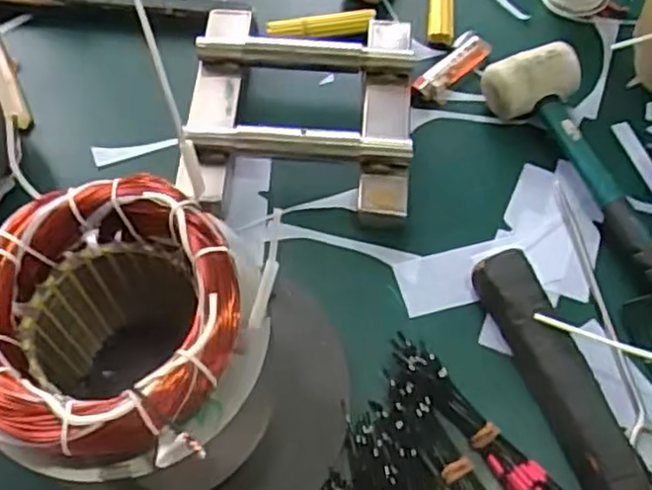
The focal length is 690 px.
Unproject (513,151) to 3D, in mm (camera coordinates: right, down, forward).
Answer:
(155, -77, 573)

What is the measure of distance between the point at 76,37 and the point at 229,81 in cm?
17.2

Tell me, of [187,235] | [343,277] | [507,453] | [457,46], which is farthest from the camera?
[457,46]

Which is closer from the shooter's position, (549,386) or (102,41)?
(549,386)

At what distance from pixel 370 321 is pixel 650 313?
198 mm

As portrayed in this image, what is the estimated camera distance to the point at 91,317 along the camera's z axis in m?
0.413

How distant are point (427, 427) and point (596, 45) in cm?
38.7

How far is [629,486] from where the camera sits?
421 millimetres

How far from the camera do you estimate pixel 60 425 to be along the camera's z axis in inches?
11.45

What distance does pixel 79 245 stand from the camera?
0.369 m

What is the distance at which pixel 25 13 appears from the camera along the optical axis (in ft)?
2.039

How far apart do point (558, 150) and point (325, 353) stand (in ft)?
0.863

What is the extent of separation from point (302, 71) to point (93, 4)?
8.09 inches

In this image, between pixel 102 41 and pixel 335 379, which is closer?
pixel 335 379

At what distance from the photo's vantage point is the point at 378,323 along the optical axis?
49.5cm

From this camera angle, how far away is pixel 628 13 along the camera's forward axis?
645 mm

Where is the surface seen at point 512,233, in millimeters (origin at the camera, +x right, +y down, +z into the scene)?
(145, -9, 537)

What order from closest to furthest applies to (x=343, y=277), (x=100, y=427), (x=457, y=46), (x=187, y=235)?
(x=100, y=427), (x=187, y=235), (x=343, y=277), (x=457, y=46)

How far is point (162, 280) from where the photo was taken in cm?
44.6

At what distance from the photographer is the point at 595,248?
0.530 metres

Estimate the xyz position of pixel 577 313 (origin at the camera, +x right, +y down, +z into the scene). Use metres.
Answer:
(0.183, 0.050, 0.504)

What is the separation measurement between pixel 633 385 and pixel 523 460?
0.097 m

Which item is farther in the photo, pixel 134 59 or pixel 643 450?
pixel 134 59
